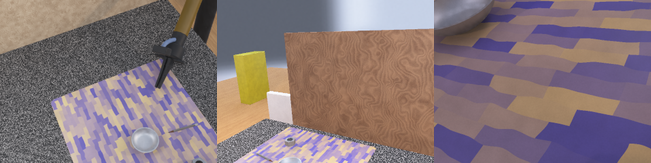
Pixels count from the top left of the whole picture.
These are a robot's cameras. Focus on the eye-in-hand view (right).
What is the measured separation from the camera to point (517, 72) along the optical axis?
0.611ft

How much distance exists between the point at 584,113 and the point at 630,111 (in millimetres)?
23

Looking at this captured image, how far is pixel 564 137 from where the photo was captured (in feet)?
0.458

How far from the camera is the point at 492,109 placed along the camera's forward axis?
6.53 inches

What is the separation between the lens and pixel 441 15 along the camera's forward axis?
10.74 inches

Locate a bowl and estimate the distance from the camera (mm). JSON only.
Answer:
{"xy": [457, 11], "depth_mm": 278}

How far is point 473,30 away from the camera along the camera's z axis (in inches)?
9.78

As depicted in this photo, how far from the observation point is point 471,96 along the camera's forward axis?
180mm

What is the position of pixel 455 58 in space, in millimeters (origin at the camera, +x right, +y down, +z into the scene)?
(-72, -19, 219)

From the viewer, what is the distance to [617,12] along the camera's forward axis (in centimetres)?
21.0

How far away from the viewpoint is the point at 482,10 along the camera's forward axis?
0.227 metres

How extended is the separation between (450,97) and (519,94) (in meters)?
0.052

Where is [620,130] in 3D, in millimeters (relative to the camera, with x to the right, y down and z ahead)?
(38, 24, 135)
